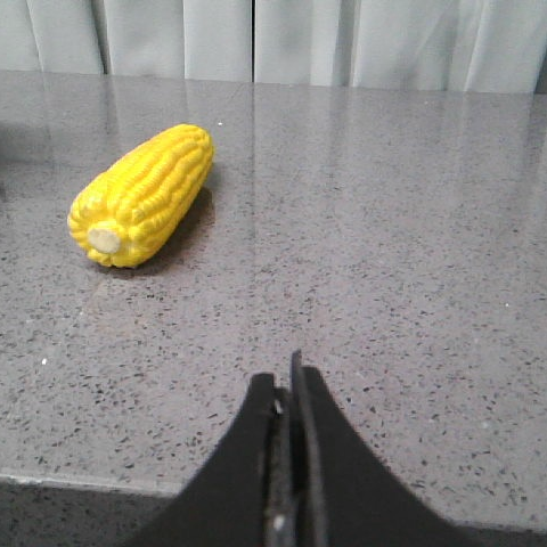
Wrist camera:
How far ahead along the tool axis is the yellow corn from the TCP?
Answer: approx. 173 millimeters
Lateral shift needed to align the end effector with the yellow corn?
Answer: left 80 millimeters
